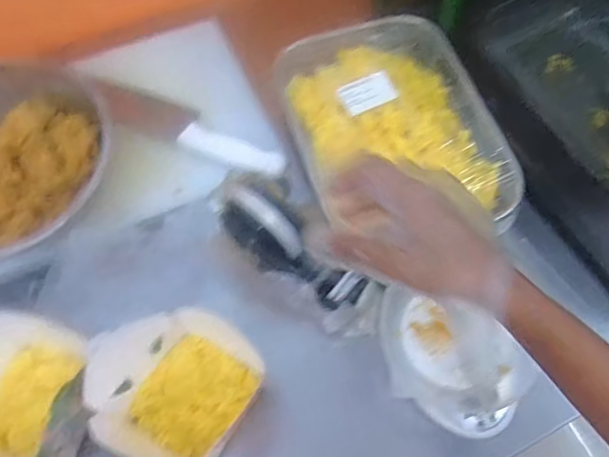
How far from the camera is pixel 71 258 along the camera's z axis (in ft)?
1.85

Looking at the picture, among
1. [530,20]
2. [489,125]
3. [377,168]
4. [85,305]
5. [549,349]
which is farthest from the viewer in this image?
[530,20]

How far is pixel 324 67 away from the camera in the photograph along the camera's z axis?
0.66 metres

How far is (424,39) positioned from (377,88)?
10.6 centimetres

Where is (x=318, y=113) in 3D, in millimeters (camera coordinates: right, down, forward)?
(17, -131, 622)

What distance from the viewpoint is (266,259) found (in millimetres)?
526

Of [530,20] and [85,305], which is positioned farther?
[530,20]

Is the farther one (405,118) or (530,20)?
(530,20)

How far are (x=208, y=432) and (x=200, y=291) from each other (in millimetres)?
161

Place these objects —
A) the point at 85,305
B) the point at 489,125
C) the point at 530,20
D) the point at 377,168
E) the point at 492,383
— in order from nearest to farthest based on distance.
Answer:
the point at 377,168 < the point at 492,383 < the point at 85,305 < the point at 489,125 < the point at 530,20

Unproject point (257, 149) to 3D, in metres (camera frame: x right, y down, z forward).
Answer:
(-0.053, -0.093, 0.643)

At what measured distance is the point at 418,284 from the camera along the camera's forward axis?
0.33m

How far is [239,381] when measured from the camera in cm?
51.7

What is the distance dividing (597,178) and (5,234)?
0.65m

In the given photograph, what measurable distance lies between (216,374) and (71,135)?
31.9cm

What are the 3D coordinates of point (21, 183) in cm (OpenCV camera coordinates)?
(-29.6, -4.7, 60.1)

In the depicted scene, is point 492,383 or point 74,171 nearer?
point 492,383

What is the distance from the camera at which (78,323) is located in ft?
1.84

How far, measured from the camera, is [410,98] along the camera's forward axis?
24.39 inches

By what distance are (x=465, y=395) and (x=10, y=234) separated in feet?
1.61

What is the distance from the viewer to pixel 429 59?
0.65 m

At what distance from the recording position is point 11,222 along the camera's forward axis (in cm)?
58.9

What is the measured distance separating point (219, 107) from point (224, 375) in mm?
322
